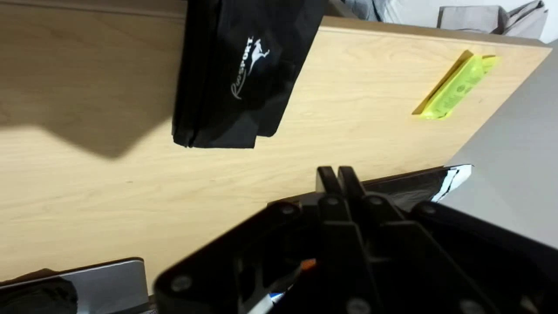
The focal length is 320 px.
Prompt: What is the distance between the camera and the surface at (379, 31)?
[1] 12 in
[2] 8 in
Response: [1] 12 in

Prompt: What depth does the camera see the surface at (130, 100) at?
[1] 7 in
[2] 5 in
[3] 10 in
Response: [3] 10 in

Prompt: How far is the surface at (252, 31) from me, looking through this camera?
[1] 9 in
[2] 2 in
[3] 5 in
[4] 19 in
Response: [1] 9 in

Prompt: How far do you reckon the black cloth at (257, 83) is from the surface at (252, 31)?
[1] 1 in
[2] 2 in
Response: [2] 2 in

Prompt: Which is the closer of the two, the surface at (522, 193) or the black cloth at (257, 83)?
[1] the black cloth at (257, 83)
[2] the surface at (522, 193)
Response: [1] the black cloth at (257, 83)

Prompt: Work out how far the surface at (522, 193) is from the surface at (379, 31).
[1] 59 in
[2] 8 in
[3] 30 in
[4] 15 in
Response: [1] 59 in

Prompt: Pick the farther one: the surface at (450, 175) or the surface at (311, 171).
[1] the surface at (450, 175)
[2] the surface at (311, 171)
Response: [1] the surface at (450, 175)

